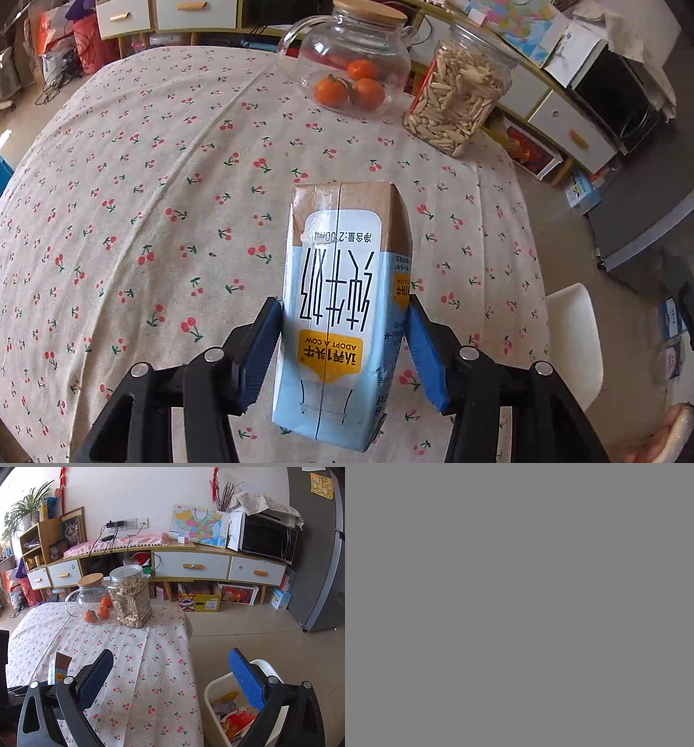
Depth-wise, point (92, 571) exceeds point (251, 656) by 0.27 m.
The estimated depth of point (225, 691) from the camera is 0.38 m.
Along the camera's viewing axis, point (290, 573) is 0.85 m out.
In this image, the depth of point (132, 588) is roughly 0.33 m.
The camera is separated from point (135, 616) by 0.37 m.
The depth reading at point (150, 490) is 0.80 m.
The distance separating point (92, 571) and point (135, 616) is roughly 0.80 m.
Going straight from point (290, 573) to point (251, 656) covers 0.81 m.
